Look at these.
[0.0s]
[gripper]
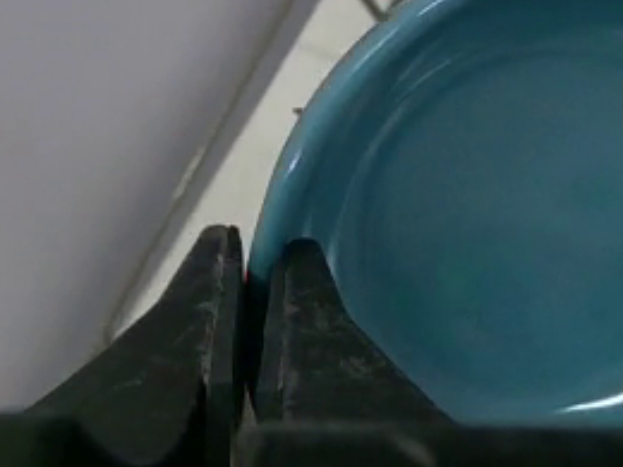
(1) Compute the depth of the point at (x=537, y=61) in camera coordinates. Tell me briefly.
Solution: I'd say 16.1 cm.
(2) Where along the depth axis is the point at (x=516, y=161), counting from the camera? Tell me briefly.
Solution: Estimated at 16.9 cm.
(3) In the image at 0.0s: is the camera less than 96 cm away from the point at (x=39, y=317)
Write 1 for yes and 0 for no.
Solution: 1
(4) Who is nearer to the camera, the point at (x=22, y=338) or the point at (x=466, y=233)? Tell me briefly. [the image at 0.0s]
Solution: The point at (x=466, y=233) is closest.
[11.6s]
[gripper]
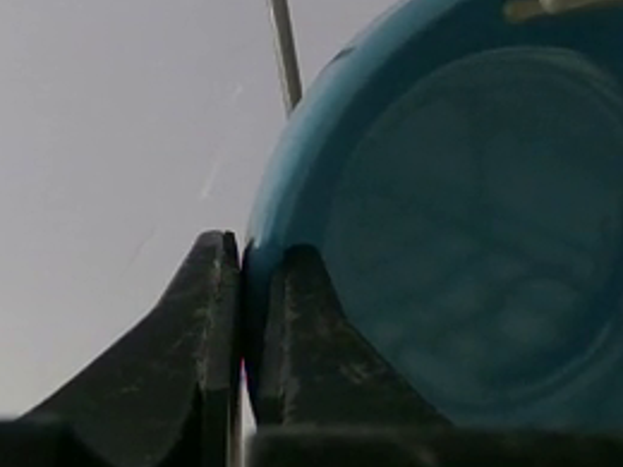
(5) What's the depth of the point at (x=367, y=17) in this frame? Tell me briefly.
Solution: 38.6 cm from the camera.
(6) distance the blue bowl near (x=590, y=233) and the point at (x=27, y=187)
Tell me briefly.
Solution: roughly 30.4 cm
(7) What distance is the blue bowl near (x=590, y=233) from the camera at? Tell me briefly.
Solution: 16.6 cm, roughly.
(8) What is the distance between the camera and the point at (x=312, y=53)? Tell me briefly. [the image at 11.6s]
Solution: Around 39.2 cm.
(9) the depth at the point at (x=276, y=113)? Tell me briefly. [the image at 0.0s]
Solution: Estimated at 53.4 cm.
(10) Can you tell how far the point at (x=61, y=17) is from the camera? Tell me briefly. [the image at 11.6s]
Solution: That's 38.3 cm.
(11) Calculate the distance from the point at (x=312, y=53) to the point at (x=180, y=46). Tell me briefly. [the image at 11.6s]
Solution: approx 5.6 cm
